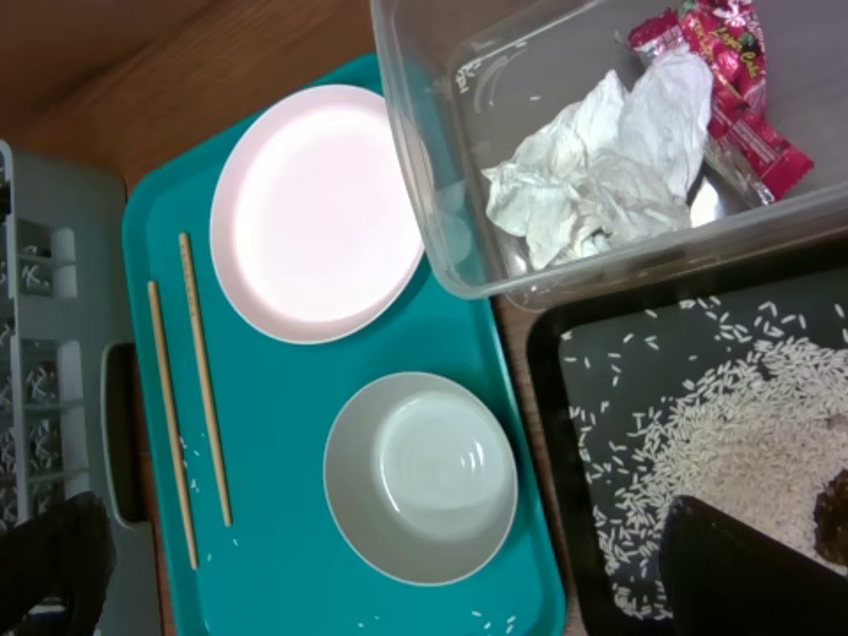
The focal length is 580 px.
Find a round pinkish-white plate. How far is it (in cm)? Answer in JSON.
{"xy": [315, 235], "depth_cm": 42.2}
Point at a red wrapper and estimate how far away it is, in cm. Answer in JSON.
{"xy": [712, 27], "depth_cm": 28.3}
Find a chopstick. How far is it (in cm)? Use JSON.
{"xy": [154, 297], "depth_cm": 49.2}
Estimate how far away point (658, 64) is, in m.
0.291
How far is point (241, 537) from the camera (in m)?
0.433
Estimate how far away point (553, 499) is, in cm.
32.9
